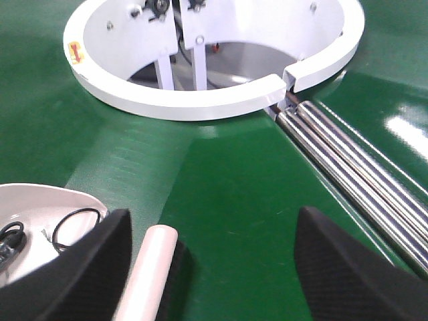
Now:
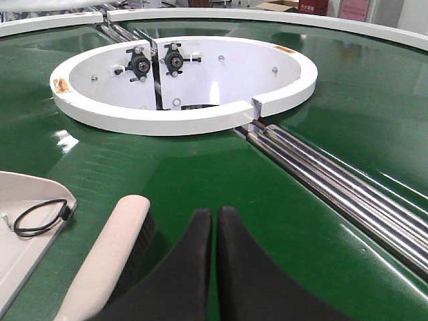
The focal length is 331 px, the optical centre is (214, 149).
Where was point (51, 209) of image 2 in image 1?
[84, 218]
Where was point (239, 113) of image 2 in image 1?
[268, 95]
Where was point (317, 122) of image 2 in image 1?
[357, 95]
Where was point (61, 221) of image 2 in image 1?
hidden
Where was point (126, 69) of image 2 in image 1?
[143, 9]
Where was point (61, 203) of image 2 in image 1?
[92, 212]
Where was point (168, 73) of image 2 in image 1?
[189, 8]
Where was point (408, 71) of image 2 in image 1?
out of view
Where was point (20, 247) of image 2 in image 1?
hidden
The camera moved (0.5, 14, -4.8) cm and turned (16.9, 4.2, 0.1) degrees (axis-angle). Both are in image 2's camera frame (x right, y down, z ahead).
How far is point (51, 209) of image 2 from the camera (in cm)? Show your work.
Match in image 1: (84, 218)
Lens distortion: small
With the camera's turn undone = (84, 218) rotated by (-16.9, -4.2, -0.1) degrees = (38, 335)
Parallax in y = 335 - 209 = 126 px
Pixels from centre = 335 - 149 = 186 px
Depth = (focal length * move down - pixels from centre * move ahead) / parallax = (331 * 14 - 186 * (-4.8)) / 126 = (4634 - (-892.8)) / 126 = 5526.8 / 126 = 43.9 cm
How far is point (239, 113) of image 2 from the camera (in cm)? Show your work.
Match in image 1: (268, 95)
Lens distortion: small
With the camera's turn undone = (268, 95) rotated by (-16.9, -4.2, -0.1) degrees = (243, 193)
Parallax in y = 193 - 113 = 80 px
Pixels from centre = 193 - 149 = 44 px
Depth = (focal length * move down - pixels from centre * move ahead) / parallax = (331 * 14 - 44 * (-4.8)) / 80 = (4634 - (-211.2)) / 80 = 4845.2 / 80 = 60.6 cm
